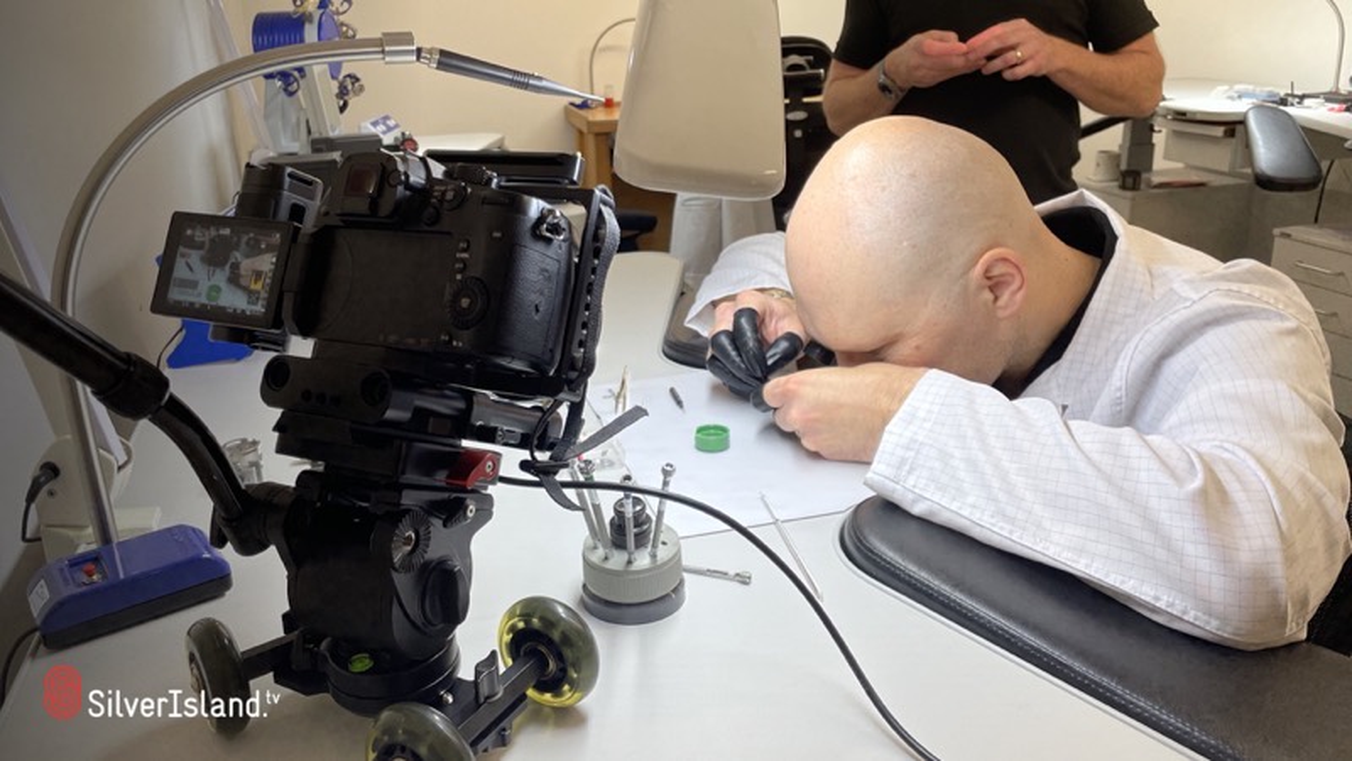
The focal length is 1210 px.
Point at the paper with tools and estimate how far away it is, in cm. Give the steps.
Pixel: (730, 465)
Endpoints: (592, 408), (855, 503)
Apparent span = √((855 - 592)² + (503 - 408)²) = 280 px
True span ≈ 19.9 cm
Depth = focal length × true span / apparent span = 1210 × 19.9 / 280 = 86.0 cm
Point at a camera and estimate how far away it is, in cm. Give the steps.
Pixel: (403, 293)
Endpoints: (156, 283), (599, 300)
Apparent span = √((599 - 156)² + (300 - 283)²) = 443 px
True span ≈ 20.5 cm
Depth = focal length × true span / apparent span = 1210 × 20.5 / 443 = 56.0 cm
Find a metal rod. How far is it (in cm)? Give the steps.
Pixel: (791, 548)
Endpoints: (761, 492), (820, 601)
Apparent span = √((820 - 761)² + (601 - 492)²) = 124 px
True span ≈ 7.3 cm
Depth = focal length × true span / apparent span = 1210 × 7.3 / 124 = 71.2 cm
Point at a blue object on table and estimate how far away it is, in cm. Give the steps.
Pixel: (125, 584)
Endpoints: (32, 613), (222, 557)
Apparent span = √((222 - 32)² + (613 - 557)²) = 198 px
True span ≈ 11.5 cm
Depth = focal length × true span / apparent span = 1210 × 11.5 / 198 = 70.3 cm
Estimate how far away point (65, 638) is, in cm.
68.2
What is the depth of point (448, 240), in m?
0.54
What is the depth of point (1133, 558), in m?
0.65
